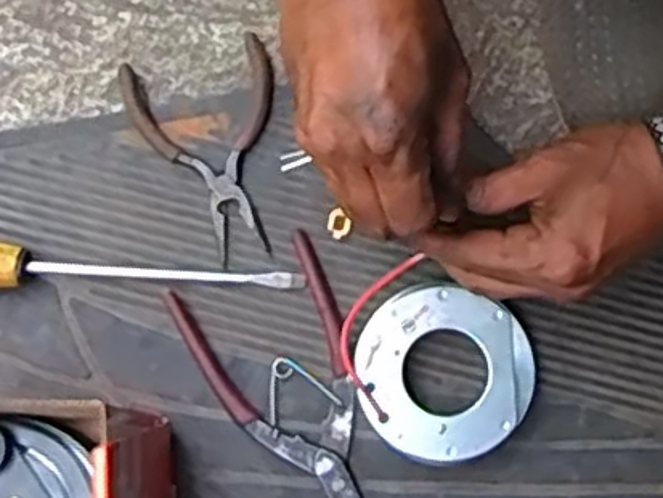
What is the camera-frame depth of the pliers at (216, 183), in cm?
52.2
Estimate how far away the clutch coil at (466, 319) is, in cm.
49.5
